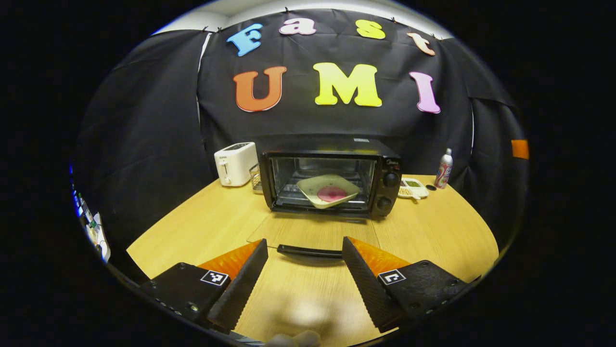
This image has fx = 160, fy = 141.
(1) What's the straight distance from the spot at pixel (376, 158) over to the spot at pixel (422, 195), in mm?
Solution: 292
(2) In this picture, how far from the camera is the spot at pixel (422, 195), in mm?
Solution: 404
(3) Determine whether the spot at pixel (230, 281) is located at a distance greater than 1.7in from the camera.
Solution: yes
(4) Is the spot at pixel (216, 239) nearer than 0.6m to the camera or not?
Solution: yes
